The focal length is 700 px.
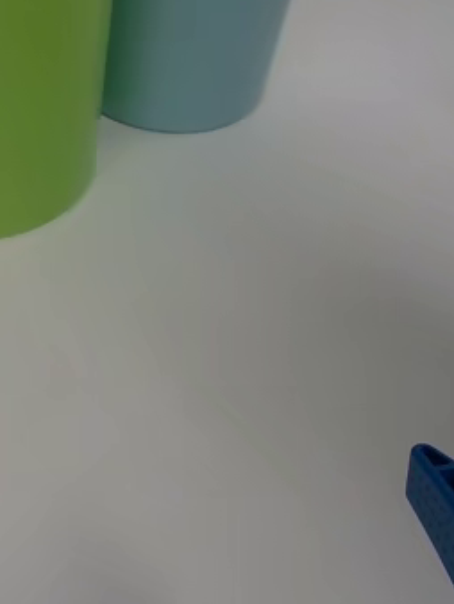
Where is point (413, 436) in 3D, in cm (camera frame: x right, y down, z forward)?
(9.0, 6.5, 35.6)

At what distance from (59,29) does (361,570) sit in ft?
0.89

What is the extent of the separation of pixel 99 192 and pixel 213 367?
14.1 cm

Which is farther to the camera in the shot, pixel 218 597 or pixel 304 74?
pixel 304 74

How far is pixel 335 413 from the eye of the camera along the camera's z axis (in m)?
0.36

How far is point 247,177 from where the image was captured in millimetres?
462

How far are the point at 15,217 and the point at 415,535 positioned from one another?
25.7 cm

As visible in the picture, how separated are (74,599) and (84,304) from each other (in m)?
0.15

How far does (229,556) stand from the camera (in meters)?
0.30

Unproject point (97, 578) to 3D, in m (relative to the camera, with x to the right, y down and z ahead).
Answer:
(-0.053, 0.111, 0.283)

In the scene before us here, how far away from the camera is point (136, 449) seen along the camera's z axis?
0.32 m

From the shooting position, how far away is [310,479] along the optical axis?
331 millimetres

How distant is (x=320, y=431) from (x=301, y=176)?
7.57 inches

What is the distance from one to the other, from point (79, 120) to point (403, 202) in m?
0.22

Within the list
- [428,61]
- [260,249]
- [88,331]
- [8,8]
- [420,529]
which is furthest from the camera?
[428,61]

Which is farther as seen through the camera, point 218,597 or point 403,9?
point 403,9

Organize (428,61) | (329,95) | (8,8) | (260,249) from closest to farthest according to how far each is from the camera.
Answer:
(8,8) < (260,249) < (329,95) < (428,61)

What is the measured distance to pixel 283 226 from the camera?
43.7cm

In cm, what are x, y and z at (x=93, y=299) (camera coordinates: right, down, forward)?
(-7.2, -0.2, 37.4)

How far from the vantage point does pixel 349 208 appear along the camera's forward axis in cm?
45.9

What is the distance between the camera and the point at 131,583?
28.5cm

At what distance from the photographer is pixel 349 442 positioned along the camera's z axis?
348mm

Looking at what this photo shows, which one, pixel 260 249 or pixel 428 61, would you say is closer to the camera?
pixel 260 249
